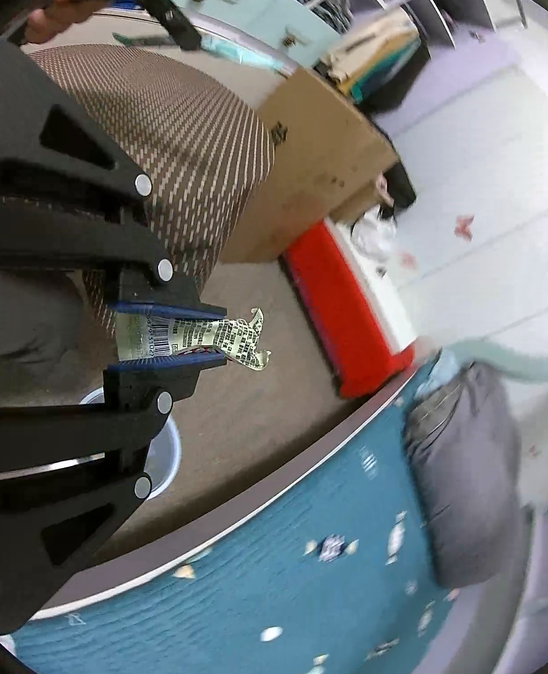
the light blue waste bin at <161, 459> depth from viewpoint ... 0.566 m
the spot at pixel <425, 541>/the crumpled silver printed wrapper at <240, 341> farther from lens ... the spot at pixel <425, 541>
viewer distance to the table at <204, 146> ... 0.265 m
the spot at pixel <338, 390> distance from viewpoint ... 1.340 m
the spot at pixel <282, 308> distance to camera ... 1.312 m
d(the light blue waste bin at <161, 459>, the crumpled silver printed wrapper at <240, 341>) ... 0.576 m
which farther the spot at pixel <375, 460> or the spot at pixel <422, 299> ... the spot at pixel <422, 299>
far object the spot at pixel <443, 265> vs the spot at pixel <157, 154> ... the spot at pixel <443, 265>
